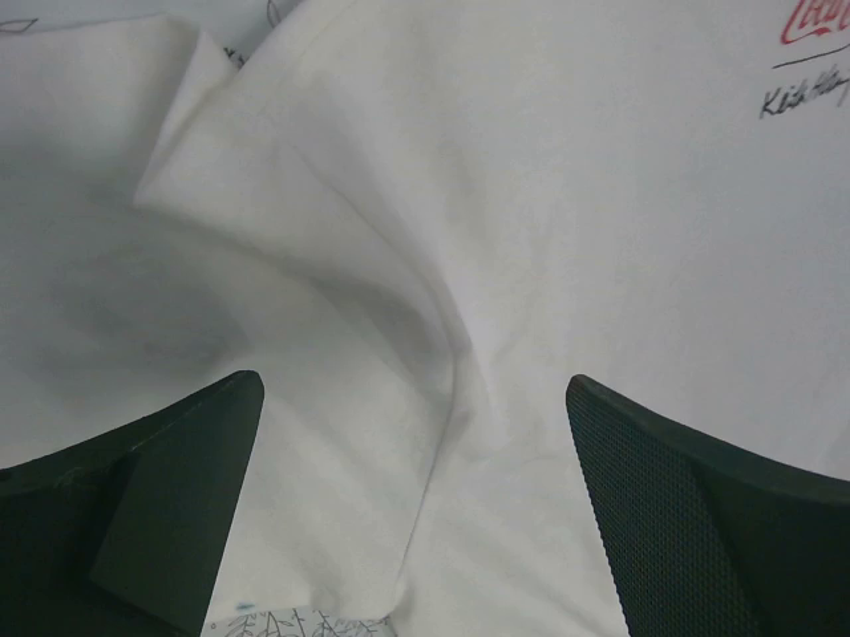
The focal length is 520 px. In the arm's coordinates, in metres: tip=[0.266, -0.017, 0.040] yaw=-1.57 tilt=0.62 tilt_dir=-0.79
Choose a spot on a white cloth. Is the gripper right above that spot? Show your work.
White cloth: at (441, 209)
Where the gripper would land: (373, 345)
Gap right in the image ≈ 0.023 m
Gap up in the image ≈ 0.043 m
Image right, in the arm's axes = (cos(yaw), sin(yaw)) = (cos(-1.57), sin(-1.57)) = (0.001, -1.000)
Image up, in the arm's axes = (-sin(yaw), cos(yaw)) = (1.000, 0.001)
Move = gap right × image right + gap up × image up = 0.023 × (0.001, -1.000) + 0.043 × (1.000, 0.001) = (0.043, -0.023) m
Goal = tip + move = (0.266, -0.017) + (0.043, -0.023) = (0.309, -0.040) m
Distance to move = √(0.043² + (-0.023)²) = 0.049 m
Lined up (within 0.02 m)? 0.049 ≥ 0.02, so no
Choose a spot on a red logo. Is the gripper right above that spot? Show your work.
Red logo: at (813, 23)
Where the gripper would land: (373, 345)
Gap right in the image ≈ 0.175 m
Gap up in the image ≈ 0.099 m
Image right, in the arm's axes = (cos(yaw), sin(yaw)) = (cos(-1.57), sin(-1.57)) = (0.001, -1.000)
Image up, in the arm's axes = (-sin(yaw), cos(yaw)) = (1.000, 0.001)
Move = gap right × image right + gap up × image up = 0.175 × (0.001, -1.000) + 0.099 × (1.000, 0.001) = (0.099, -0.175) m
Goal = tip + move = (0.266, -0.017) + (0.099, -0.175) = (0.365, -0.192) m
Distance to move = √(0.099² + (-0.175)²) = 0.201 m
Lined up (within 0.02 m)? 0.201 ≥ 0.02, so no
